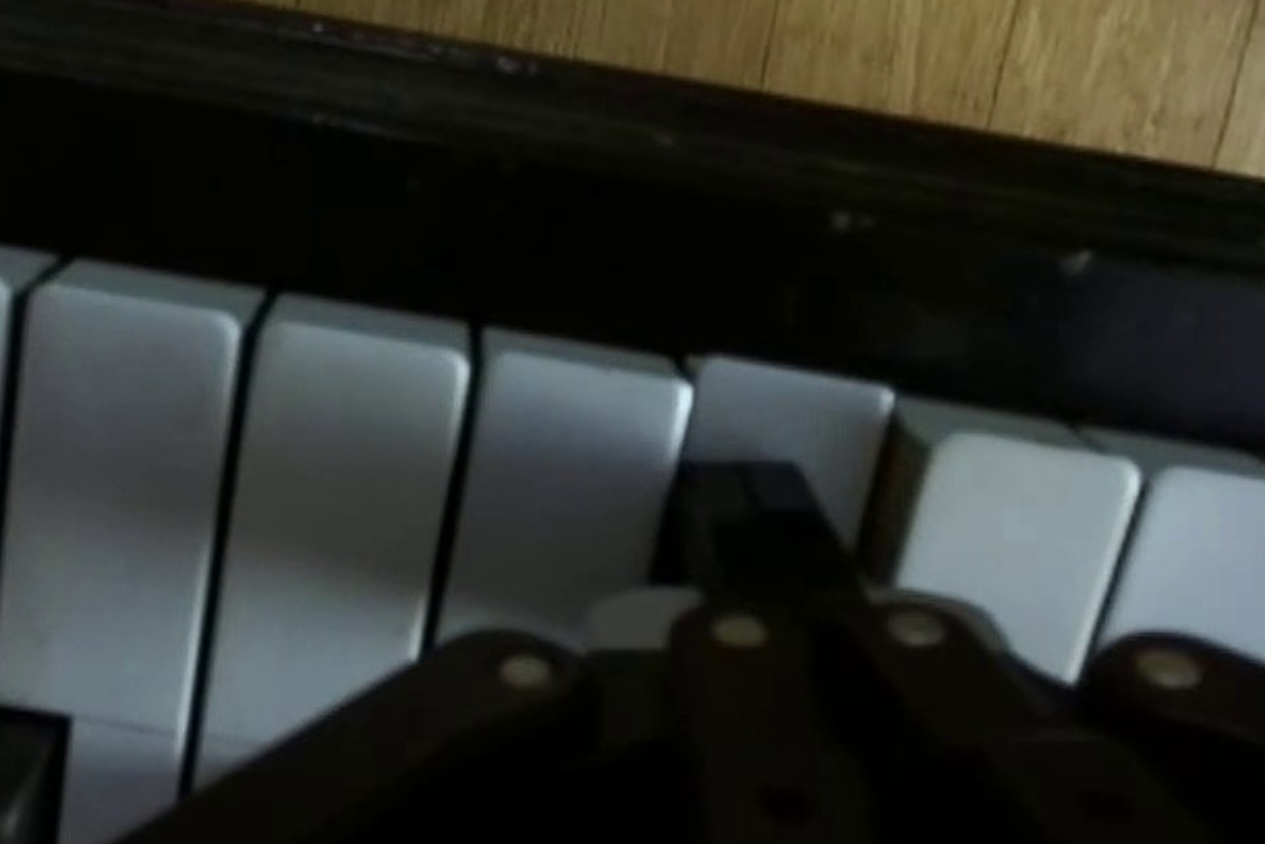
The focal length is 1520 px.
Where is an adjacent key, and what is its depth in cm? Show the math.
Position in the image: (1010, 529)
Endpoints: (888, 495), (1112, 570)
Size in the image = √((1112 - 888)² + (570 - 495)²) = 236 px
Real size ≈ 2.5 cm
Depth = focal length · real size / size in the image = 1520 · 2.5 / 236 = 16.1 cm
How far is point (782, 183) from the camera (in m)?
0.172
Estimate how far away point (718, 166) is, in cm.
17.2
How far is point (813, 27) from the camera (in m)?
0.868
